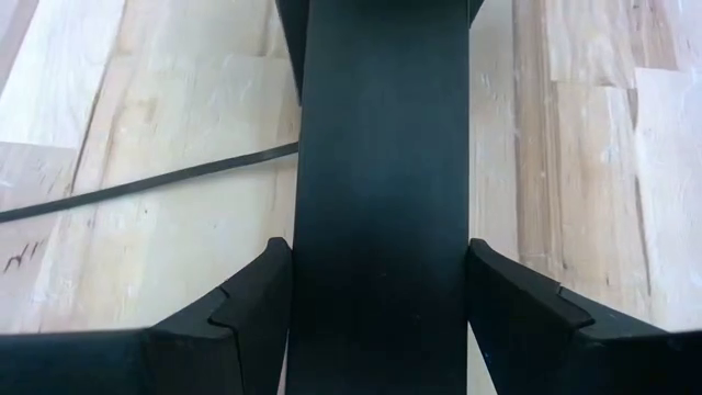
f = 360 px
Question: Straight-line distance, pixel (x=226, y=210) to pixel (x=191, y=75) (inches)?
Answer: 2.9in

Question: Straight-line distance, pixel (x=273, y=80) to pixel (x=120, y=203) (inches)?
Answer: 3.5in

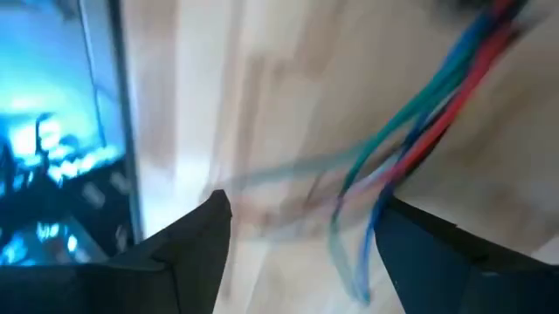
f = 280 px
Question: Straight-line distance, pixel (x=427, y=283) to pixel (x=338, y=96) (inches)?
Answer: 2.5in

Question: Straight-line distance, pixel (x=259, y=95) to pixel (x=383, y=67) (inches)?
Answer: 2.0in

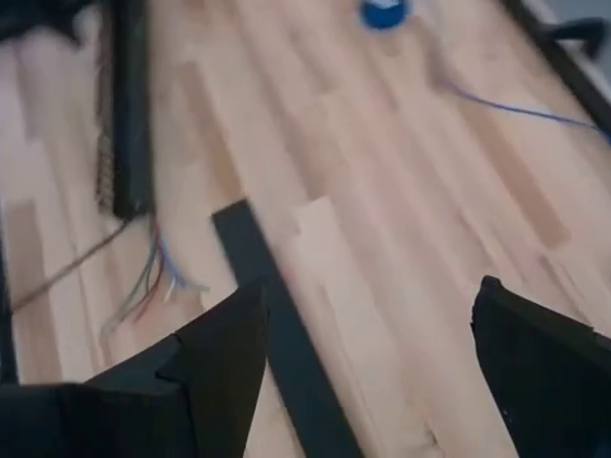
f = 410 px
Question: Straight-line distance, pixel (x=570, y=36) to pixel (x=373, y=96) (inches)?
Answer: 9.5in

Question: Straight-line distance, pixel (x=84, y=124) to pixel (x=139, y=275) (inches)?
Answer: 9.9in

